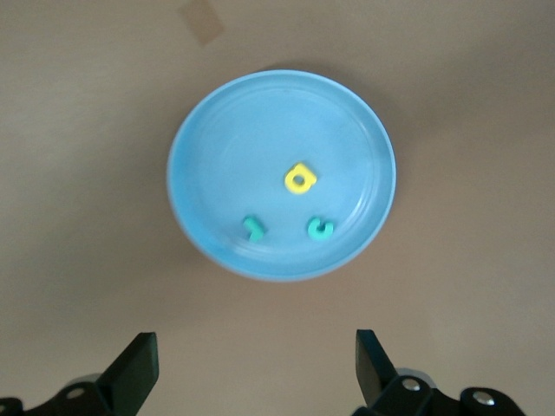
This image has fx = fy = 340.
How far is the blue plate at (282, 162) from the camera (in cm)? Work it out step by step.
Actual span ≈ 19.6 cm
Edges: (167, 175), (395, 175)
Span in the image = 395 - 167 = 228 px
Distance from the camera = focal length * actual span / span in the image = 340 * 19.6 / 228 = 29.2 cm
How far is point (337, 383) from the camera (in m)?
0.456
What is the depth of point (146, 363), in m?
0.136
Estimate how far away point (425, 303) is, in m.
0.388
